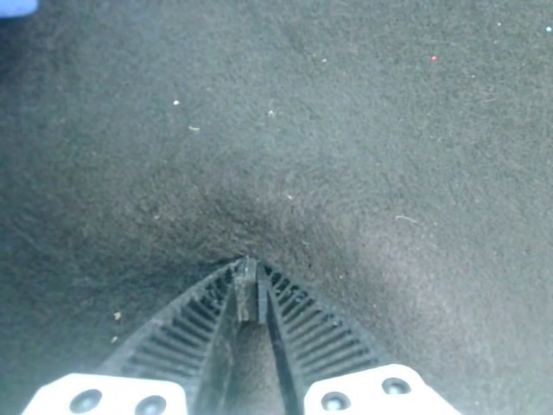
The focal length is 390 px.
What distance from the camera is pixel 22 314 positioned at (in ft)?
0.390

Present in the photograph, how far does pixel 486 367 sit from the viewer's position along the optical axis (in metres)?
0.135

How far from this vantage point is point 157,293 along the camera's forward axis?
0.410 ft

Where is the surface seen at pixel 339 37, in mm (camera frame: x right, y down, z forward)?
(19, -60, 138)

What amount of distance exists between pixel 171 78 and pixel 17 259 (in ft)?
0.244

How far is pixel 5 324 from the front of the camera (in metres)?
0.118

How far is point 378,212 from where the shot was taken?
132 millimetres

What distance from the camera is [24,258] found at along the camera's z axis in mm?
120

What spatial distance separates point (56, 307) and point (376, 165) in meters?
0.112

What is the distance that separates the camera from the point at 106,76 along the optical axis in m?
0.128

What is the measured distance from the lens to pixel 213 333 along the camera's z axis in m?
0.101

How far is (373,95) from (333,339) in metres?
0.085

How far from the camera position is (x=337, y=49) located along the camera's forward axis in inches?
5.43

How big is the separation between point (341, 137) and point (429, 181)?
0.034m

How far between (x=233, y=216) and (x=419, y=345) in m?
0.076

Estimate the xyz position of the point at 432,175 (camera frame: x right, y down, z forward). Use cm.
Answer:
(5.1, -1.1, 13.7)

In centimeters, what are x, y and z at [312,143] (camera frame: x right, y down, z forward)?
(0.9, -2.2, 13.3)

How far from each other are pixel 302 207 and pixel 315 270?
0.071ft
